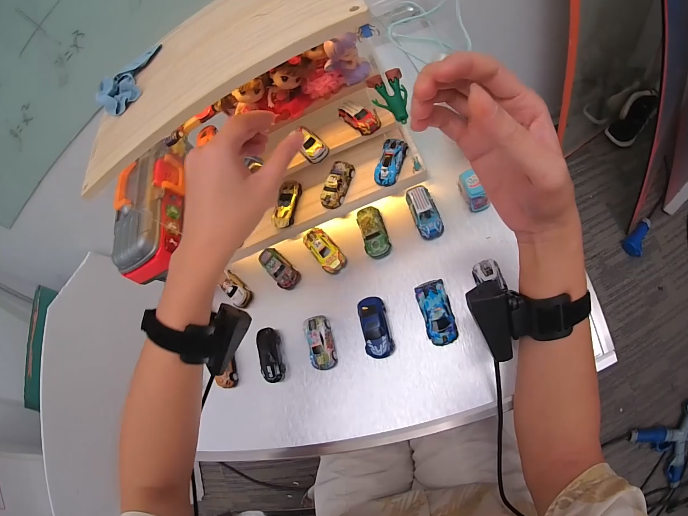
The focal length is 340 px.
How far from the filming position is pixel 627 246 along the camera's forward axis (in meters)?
0.840

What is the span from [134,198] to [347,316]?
0.358 m

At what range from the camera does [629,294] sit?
2.704 ft

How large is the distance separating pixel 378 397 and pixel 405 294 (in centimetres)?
12.2

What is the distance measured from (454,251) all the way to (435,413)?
0.608ft

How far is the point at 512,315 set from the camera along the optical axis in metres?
0.260

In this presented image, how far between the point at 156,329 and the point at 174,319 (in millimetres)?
26

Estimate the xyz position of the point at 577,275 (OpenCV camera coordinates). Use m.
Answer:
(0.180, 0.016, 0.219)

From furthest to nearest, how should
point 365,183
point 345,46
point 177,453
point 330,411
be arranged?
point 365,183, point 330,411, point 345,46, point 177,453

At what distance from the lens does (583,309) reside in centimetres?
22.4

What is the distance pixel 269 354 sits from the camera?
406 millimetres

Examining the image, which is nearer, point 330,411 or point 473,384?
point 473,384

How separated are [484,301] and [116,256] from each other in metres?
0.464

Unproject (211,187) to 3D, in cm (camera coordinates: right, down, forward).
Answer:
(-10.7, -5.5, 25.5)

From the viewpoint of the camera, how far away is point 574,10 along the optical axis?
18.42 inches

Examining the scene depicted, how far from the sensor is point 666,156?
81.9 centimetres

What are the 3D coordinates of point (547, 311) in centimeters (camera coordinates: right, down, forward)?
(15.7, 4.3, 22.8)

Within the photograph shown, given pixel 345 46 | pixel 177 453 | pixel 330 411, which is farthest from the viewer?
pixel 330 411

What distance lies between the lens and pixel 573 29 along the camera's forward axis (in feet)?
1.702

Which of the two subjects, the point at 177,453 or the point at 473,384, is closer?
the point at 177,453

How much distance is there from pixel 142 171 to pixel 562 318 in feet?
1.883

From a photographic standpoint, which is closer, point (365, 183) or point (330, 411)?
point (330, 411)

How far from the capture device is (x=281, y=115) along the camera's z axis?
0.409 metres
